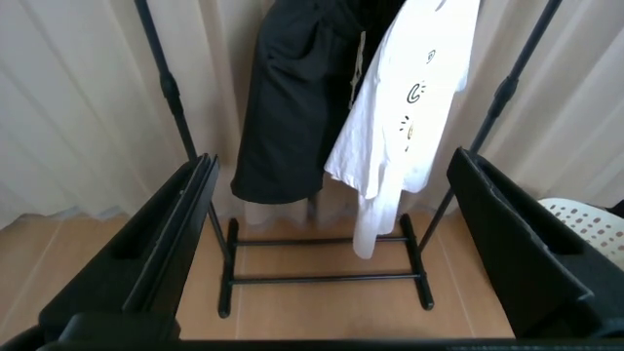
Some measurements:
From where the picture was taken, the spot at pixel <557, 37> is about 80 cm away.
The direct distance between the spot at pixel <534, 169> and the spot at pixel <557, 37> works out to 52 cm.
From the look of it, the spot at pixel <203, 323> is 114 cm from the camera.
Going straight from the spot at pixel <489, 127> to the spot at pixel <203, 323> covers 111 cm.
